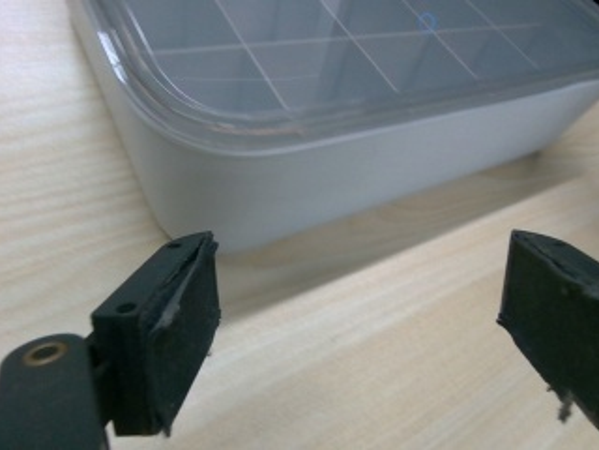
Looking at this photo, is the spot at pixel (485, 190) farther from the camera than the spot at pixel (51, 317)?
yes

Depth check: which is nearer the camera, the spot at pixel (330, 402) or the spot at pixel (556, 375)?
spot at pixel (556, 375)

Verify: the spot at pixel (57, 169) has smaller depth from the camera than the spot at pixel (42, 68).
yes

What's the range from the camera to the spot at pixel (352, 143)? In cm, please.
15.0

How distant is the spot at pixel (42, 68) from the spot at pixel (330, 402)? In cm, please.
22.6

